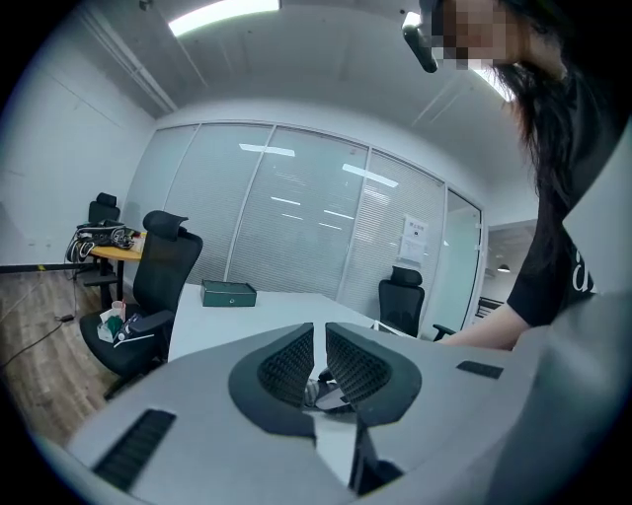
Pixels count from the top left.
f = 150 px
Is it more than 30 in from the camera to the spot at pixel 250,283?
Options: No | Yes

Yes

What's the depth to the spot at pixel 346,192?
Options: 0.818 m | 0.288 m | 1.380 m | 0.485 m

1.380 m

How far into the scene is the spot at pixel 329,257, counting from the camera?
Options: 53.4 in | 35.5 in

53.4 in

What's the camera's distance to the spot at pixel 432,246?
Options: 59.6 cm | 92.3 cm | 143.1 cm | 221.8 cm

143.1 cm

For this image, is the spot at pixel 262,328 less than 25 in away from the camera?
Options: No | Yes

Yes

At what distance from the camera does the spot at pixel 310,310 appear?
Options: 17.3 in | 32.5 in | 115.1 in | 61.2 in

32.5 in

